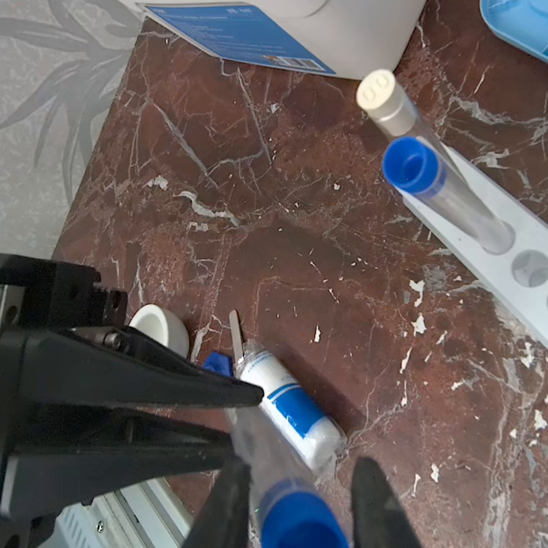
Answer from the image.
Not the length, the width: how wide is the blue cap at [412, 167]?
Answer:
1.8 centimetres.
Give the depth of the blue cap at [412, 167] relative to the camera.
Answer:
14.3 centimetres.
Work out how far the white cap at [382, 99] is from the camera's viewpoint.
Answer:
15.4 centimetres.
